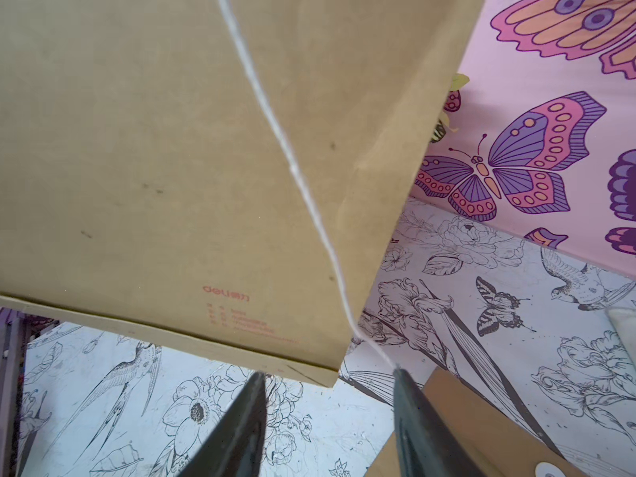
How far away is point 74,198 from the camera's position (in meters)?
0.117

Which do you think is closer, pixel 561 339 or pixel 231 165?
pixel 231 165

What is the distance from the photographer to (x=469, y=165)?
481mm

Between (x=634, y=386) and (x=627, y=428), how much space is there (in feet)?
0.156

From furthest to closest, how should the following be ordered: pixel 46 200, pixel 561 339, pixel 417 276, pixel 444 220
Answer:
pixel 444 220
pixel 417 276
pixel 561 339
pixel 46 200

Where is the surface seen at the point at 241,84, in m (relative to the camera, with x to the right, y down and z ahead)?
(-0.022, -0.042, 0.078)

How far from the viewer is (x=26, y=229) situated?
0.444ft

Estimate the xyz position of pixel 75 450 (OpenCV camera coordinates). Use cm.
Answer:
(-28.8, 23.6, 33.6)

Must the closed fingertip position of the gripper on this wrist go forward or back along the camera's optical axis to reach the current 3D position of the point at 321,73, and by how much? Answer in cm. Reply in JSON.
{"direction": "back", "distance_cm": 2.3}

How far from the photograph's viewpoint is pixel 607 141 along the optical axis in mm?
330

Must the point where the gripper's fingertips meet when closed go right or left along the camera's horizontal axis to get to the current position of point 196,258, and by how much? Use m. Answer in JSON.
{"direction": "left", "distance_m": 0.061}

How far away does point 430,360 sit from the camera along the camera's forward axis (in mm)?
330

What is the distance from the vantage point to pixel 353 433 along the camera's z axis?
0.291 metres

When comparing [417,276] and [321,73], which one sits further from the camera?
[417,276]

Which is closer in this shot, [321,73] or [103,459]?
[321,73]

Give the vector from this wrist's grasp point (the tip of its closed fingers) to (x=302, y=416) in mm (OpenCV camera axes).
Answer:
(-22, 142, 217)

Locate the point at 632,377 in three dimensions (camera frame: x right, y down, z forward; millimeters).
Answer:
(338, 139, 276)

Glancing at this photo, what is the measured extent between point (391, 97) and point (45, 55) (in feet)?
0.342

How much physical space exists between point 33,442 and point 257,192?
0.488 m

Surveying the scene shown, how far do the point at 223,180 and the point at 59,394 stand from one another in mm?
495

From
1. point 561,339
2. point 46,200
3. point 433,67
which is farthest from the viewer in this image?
point 561,339

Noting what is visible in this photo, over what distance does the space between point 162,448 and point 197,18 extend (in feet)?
1.312

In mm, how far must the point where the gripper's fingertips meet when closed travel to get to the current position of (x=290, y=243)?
53

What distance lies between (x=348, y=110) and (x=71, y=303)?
202mm

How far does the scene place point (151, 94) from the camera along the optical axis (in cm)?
8.4

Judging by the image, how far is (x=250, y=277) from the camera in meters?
0.130

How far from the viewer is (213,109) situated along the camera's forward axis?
84 mm
